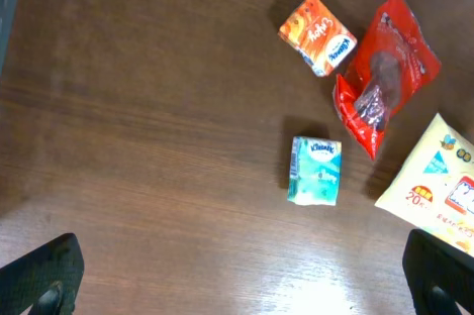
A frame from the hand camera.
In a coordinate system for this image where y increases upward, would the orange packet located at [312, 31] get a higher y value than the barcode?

yes

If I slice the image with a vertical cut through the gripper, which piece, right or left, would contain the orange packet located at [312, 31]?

right

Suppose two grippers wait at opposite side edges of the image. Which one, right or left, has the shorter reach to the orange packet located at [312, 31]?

right

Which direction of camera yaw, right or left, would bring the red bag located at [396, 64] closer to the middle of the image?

right

